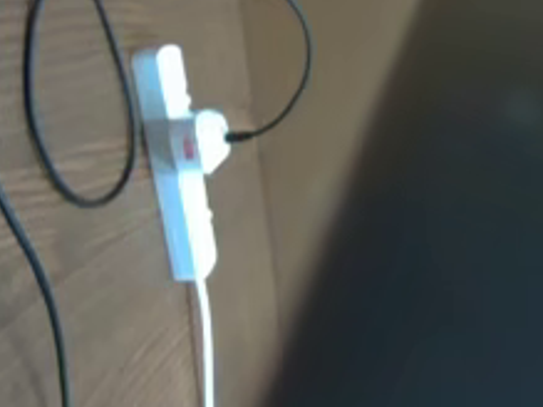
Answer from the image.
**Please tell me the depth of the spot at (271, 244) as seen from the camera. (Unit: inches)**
Roughly 43.0 in from the viewpoint.

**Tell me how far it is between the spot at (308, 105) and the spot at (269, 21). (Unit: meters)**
They're about 0.115 m apart.

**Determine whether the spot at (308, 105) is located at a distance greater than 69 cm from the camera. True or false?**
True.

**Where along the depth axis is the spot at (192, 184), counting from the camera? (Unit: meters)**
Roughly 0.741 m from the viewpoint.

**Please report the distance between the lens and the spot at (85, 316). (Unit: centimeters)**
Around 58.8 cm.

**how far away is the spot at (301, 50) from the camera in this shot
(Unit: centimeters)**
Depth: 103.9 cm.

